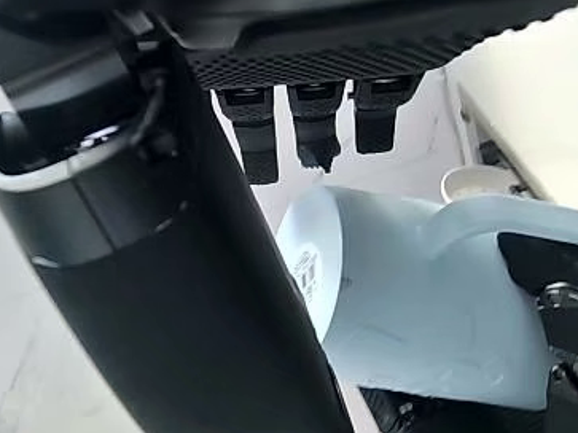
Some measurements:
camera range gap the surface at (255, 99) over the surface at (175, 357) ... 7cm
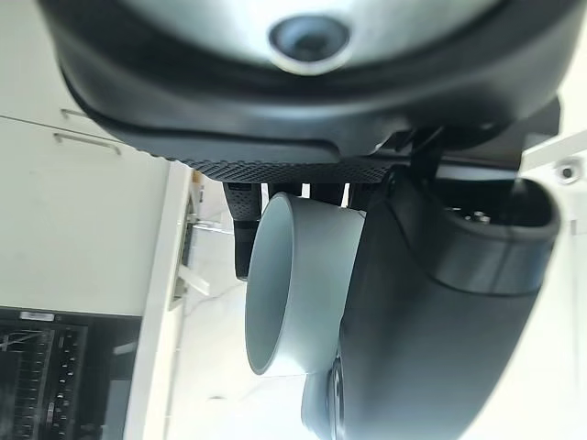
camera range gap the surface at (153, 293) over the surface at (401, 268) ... 58cm
